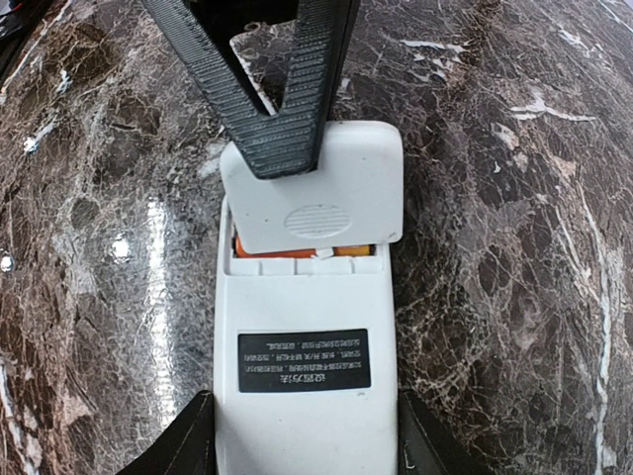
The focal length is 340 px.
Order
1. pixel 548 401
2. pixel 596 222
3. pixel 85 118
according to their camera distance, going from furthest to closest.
pixel 85 118 → pixel 596 222 → pixel 548 401

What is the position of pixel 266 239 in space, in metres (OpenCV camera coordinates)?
(-0.012, 0.000, 0.098)

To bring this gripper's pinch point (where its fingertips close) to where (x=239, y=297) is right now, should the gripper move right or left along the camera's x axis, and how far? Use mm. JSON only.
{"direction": "left", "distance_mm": 20}

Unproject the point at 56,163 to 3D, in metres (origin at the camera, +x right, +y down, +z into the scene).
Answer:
(-0.132, -0.039, 0.143)

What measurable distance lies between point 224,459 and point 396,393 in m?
0.052

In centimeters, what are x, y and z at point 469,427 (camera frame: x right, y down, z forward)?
(5.6, 6.5, 9.5)

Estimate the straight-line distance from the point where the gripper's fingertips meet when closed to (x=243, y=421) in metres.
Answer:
0.021

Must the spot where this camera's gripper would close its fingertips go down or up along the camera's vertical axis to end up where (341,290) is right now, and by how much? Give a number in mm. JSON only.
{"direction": "up", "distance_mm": 37}

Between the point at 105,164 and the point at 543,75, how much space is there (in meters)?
0.251

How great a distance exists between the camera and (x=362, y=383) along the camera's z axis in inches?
3.42

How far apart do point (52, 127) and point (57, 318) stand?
0.382 ft

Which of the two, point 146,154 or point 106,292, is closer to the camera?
point 106,292

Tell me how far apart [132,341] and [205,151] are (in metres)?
0.083

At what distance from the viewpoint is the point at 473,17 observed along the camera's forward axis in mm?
178

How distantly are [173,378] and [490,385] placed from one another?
0.365 feet

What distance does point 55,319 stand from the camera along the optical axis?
11.3 cm

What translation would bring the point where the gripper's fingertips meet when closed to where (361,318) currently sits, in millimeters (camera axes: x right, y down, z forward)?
(15, -29, 0)

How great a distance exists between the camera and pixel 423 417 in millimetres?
77

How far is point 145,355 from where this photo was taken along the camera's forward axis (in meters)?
0.108

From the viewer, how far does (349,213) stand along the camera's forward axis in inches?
3.65

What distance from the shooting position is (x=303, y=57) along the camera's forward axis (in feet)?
0.238

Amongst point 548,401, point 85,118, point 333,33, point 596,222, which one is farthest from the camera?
point 85,118

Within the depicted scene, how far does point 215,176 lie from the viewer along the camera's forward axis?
0.440 feet

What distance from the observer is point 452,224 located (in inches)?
4.84

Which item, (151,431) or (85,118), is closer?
(151,431)

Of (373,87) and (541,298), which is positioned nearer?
(541,298)

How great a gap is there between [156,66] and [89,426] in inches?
7.20
